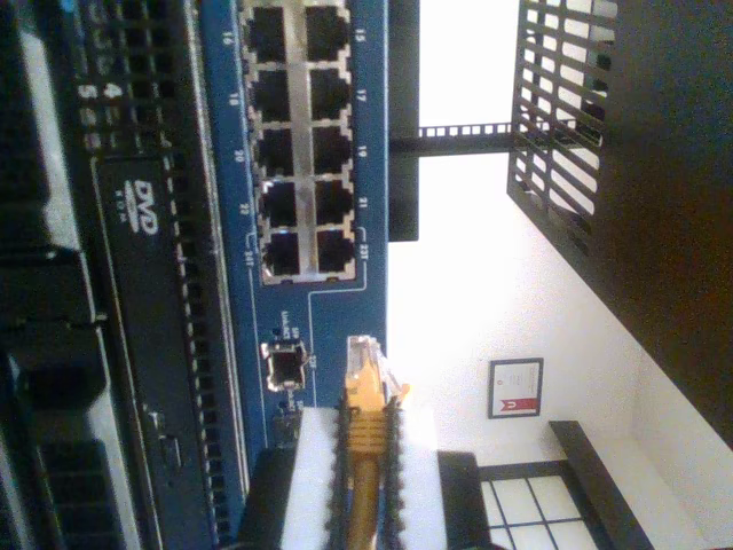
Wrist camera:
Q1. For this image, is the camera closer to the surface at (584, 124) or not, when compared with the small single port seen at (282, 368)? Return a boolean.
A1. false

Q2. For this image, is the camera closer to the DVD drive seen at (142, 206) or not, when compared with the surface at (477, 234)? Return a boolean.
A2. true

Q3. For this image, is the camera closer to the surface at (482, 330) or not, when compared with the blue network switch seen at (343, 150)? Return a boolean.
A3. false

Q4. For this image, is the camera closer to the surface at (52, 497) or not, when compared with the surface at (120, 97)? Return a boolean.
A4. false

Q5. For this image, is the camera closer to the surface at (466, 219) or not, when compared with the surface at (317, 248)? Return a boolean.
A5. false

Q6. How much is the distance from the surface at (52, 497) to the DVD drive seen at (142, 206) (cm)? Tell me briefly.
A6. 8.9 centimeters

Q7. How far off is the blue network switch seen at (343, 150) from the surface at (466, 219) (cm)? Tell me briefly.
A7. The distance is about 281.4 centimeters.

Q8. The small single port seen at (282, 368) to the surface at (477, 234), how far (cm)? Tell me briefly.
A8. I'd say 284.1 centimeters.

